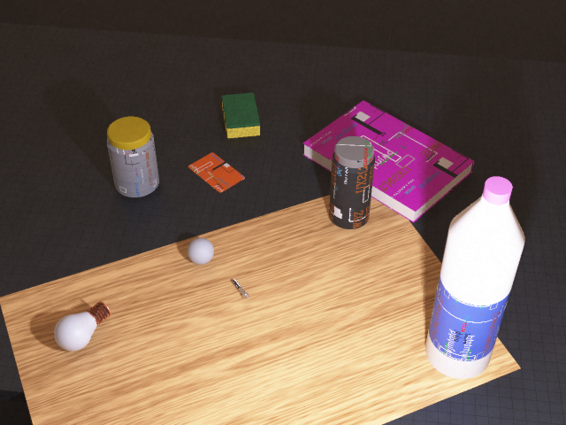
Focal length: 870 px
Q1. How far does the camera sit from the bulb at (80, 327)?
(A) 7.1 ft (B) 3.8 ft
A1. B

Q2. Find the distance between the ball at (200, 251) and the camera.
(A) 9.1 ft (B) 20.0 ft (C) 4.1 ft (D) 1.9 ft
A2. C

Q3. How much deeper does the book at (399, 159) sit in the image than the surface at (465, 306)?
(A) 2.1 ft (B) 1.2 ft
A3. B

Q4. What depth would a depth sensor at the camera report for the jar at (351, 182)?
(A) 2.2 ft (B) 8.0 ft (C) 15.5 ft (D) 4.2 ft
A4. D

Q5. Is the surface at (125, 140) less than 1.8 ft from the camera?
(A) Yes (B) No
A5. B

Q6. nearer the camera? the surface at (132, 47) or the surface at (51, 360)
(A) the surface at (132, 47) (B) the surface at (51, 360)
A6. B

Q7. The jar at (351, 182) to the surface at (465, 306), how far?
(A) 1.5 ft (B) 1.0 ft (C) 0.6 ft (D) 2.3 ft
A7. B

